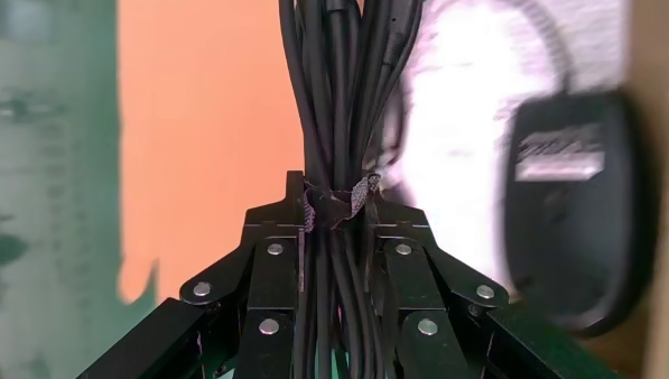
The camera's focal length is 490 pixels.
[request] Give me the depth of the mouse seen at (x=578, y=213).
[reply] around 8in
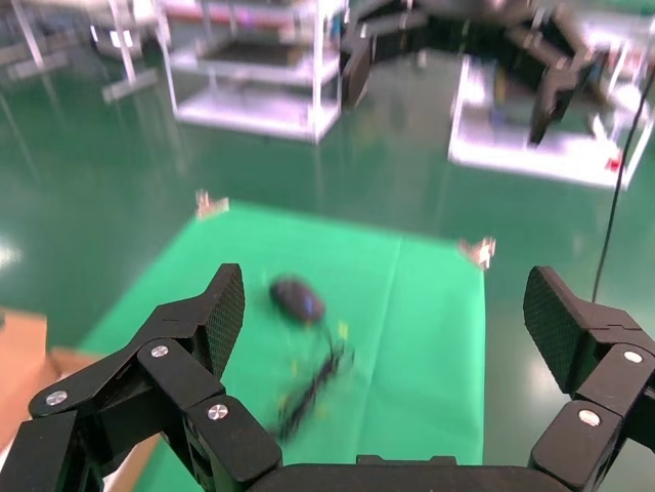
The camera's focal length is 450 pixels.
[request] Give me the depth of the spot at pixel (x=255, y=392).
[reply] around 23in
